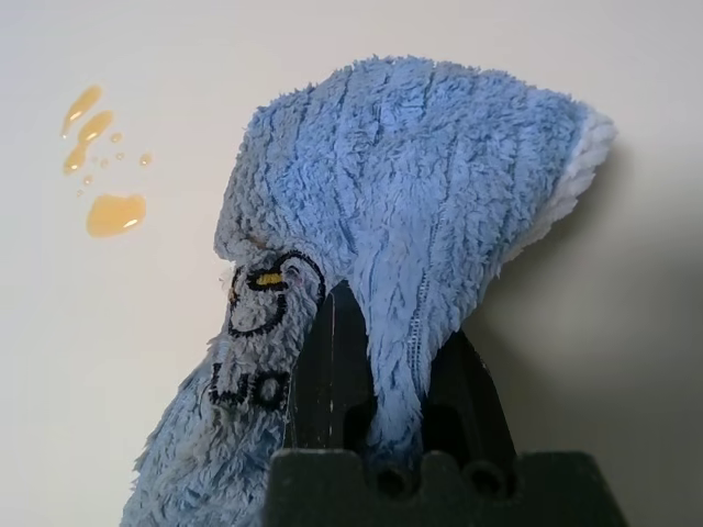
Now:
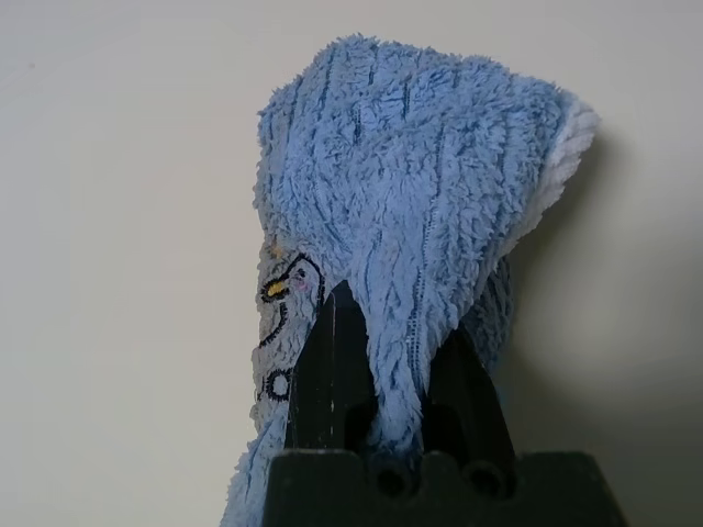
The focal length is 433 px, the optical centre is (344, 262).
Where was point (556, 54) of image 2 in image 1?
out of view
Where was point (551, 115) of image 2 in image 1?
moved
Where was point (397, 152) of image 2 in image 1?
moved
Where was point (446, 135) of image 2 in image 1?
moved
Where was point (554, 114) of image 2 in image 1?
moved
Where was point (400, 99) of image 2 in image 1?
moved
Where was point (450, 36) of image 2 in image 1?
out of view
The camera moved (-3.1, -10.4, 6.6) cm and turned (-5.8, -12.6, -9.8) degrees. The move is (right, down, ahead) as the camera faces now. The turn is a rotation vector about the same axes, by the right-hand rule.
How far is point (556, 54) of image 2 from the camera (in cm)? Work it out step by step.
In image 1: out of view, so can't triangulate
Depth: about 12.0 cm
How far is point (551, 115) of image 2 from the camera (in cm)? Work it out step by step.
In image 1: it moved, so can't triangulate
Depth: about 9.4 cm
